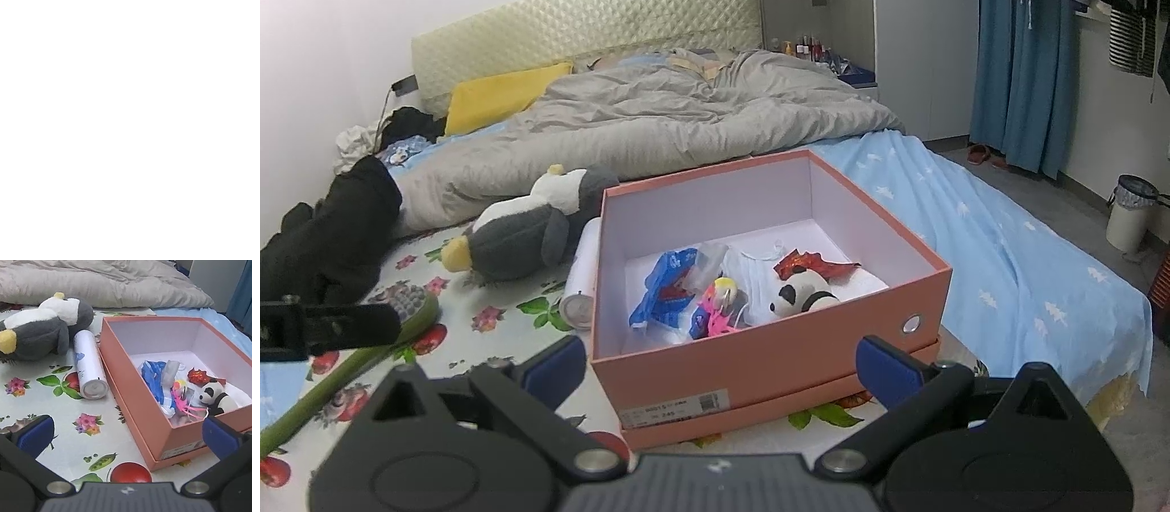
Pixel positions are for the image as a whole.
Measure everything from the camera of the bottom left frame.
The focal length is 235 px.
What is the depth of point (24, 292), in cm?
69.6
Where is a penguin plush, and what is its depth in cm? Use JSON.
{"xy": [35, 329], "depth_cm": 46.9}
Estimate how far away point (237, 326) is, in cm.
242.9
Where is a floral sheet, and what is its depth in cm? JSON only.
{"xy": [20, 405], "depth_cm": 44.0}
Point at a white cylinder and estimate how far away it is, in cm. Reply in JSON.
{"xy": [88, 367], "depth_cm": 49.6}
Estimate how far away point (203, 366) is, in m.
0.67
